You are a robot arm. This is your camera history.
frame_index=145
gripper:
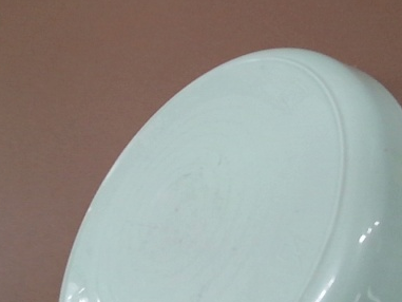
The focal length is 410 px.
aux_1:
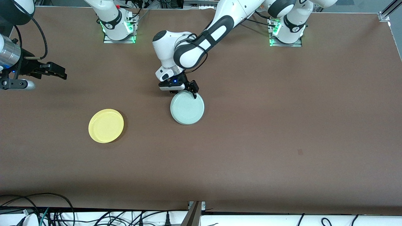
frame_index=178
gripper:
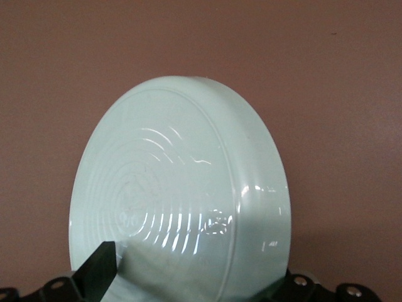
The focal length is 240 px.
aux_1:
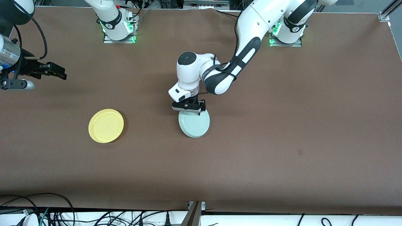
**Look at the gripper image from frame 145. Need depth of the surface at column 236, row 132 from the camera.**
15.4 cm.

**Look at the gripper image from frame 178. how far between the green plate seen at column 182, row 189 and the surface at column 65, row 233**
14.8 cm.

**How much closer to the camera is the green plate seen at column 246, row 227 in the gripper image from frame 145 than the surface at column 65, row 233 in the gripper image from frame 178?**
8.0 cm.

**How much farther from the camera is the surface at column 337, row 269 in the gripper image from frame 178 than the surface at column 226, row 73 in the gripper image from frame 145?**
2.7 cm.

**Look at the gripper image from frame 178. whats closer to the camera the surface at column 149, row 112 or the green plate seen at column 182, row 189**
The green plate seen at column 182, row 189.

